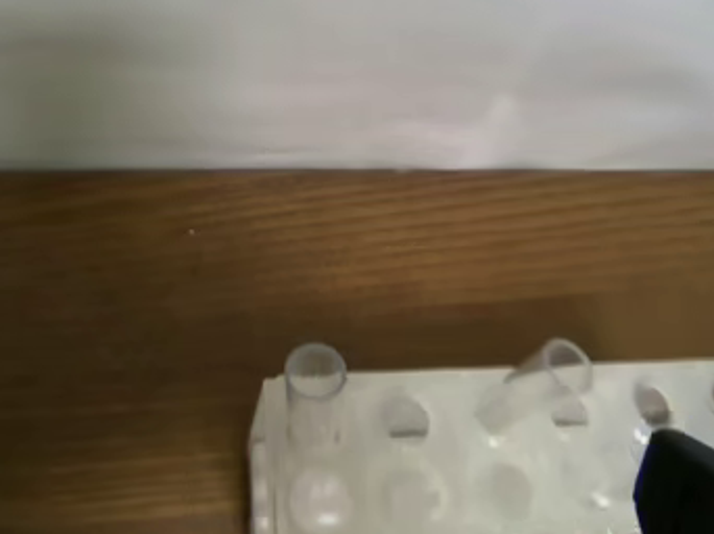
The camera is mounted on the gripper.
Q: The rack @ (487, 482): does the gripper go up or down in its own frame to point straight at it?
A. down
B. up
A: A
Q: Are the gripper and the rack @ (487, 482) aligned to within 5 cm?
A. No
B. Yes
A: A
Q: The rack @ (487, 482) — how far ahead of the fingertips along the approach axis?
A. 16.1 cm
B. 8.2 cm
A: B
